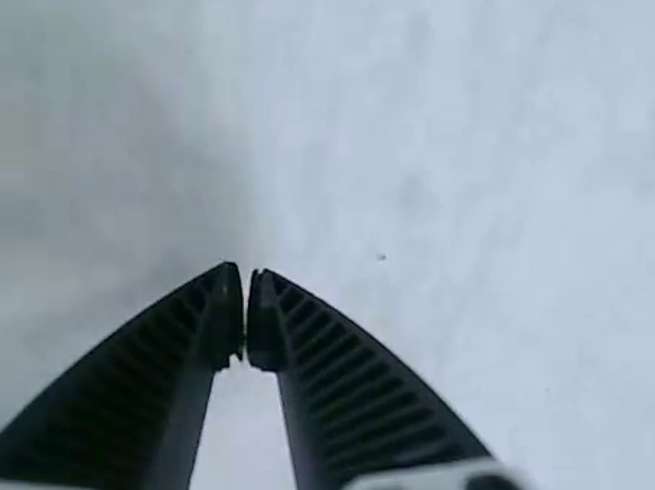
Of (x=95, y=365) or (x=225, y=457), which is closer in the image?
(x=95, y=365)

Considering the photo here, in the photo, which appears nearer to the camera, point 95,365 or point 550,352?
point 95,365

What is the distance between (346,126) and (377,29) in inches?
0.83

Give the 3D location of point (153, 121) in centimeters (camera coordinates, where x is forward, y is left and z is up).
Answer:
(13.3, 3.6, 2.6)

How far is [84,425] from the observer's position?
3.65 inches

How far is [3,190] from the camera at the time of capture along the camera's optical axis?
0.427 feet

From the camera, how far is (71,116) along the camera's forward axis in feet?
0.423

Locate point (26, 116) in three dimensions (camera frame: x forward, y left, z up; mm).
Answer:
(127, 61, 26)

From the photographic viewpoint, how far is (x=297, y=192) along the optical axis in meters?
0.143

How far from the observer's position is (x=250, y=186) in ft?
0.460

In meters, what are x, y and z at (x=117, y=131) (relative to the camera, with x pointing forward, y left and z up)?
(0.132, 0.043, 0.023)

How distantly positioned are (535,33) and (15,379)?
137 mm

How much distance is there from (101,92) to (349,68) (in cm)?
5.2

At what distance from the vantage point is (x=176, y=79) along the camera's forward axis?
131 millimetres

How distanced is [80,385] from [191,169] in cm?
5.4

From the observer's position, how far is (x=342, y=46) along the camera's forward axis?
136 millimetres

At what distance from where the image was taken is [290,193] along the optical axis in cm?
14.2

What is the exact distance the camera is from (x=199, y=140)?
13.5cm

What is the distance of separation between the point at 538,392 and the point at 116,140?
0.119m
